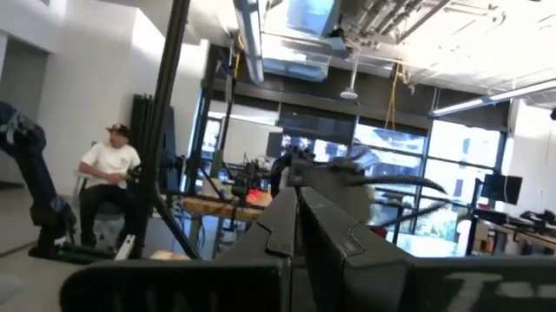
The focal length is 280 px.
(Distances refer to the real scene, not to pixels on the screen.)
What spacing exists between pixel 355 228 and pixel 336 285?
15mm

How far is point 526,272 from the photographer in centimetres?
3.5

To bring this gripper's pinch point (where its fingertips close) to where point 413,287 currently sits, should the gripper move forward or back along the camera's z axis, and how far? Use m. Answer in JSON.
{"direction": "back", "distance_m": 0.074}

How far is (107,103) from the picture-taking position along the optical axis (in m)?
4.17

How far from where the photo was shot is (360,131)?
5182 mm

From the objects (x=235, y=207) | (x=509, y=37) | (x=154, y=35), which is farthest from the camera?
(x=154, y=35)

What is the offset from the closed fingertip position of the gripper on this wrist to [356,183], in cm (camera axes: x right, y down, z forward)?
(6.7, 0.8, 16.6)

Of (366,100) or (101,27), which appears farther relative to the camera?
(366,100)

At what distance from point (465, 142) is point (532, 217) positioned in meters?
1.87

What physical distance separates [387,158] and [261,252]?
214.97 inches

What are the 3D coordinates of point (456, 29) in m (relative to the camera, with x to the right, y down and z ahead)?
(2.247, -1.594, 3.499)

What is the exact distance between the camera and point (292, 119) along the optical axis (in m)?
5.24

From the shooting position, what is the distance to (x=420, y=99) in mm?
5180

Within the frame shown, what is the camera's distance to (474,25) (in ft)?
11.02

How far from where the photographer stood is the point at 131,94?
4.39m

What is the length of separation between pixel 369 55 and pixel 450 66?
124.2cm

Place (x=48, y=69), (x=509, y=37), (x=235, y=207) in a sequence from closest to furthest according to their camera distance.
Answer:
(x=235, y=207) < (x=509, y=37) < (x=48, y=69)

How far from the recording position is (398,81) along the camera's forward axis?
5186mm

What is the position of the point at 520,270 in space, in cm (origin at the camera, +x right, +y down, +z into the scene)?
(3.1, 1.5, 3.5)

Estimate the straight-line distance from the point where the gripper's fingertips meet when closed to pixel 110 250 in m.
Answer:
1.00

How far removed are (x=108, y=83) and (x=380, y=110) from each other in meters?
4.53

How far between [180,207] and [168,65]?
1513 mm

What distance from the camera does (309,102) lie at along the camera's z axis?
17.233ft

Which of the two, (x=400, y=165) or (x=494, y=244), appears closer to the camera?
(x=494, y=244)

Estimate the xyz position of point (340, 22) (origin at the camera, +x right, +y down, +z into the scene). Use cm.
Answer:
(82.8, -175.0, 369.2)

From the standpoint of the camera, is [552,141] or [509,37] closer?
[509,37]

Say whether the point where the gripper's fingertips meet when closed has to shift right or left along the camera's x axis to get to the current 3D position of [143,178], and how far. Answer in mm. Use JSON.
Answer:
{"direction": "left", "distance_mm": 407}
